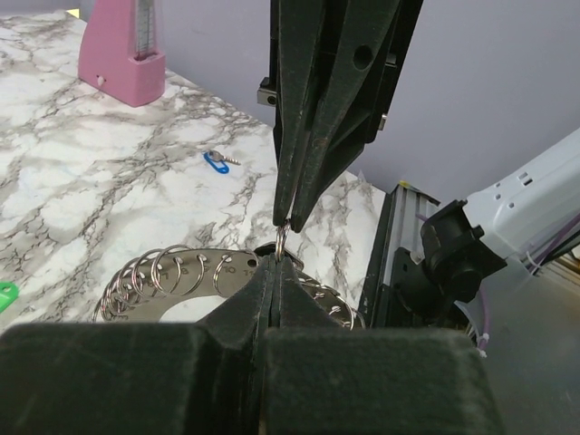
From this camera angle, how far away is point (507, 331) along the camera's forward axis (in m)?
0.52

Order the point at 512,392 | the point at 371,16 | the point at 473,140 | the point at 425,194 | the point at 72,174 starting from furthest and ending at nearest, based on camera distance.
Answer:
the point at 425,194
the point at 473,140
the point at 512,392
the point at 72,174
the point at 371,16

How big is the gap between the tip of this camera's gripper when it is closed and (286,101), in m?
0.07

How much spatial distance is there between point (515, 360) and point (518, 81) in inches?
16.56

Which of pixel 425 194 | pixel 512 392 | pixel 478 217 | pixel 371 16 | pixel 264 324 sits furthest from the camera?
pixel 425 194

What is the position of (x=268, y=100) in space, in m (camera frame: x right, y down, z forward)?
(-0.014, -0.074, 0.216)

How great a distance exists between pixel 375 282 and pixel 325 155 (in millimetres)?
359

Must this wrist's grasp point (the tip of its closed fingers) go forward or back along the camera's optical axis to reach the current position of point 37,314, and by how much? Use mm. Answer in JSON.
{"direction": "forward", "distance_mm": 140}

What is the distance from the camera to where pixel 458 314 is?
1.673 ft

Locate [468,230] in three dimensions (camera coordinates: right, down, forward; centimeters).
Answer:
(18.5, 0.9, 37.1)

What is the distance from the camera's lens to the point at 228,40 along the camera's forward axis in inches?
25.78

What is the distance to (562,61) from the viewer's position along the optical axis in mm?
522

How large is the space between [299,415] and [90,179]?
1.492ft

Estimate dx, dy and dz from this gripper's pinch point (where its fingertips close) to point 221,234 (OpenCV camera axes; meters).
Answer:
(-0.080, -0.003, 0.285)

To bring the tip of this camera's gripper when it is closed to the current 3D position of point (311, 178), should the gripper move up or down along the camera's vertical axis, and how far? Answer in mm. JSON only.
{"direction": "up", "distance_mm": 38}

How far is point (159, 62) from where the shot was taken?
1.830 feet

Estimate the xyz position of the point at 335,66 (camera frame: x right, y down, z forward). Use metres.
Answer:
(0.019, -0.067, 0.152)

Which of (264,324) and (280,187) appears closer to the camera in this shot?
(264,324)

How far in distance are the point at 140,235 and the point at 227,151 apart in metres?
0.23

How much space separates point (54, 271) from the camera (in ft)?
1.05

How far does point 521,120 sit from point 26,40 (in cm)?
81.2

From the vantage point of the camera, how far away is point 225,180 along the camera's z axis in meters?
0.51

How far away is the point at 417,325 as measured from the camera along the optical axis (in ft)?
1.45

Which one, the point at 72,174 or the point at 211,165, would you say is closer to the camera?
the point at 72,174

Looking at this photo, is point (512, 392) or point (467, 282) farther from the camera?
point (512, 392)

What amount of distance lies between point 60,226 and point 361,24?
0.35 meters

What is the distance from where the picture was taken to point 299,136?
6.31 inches
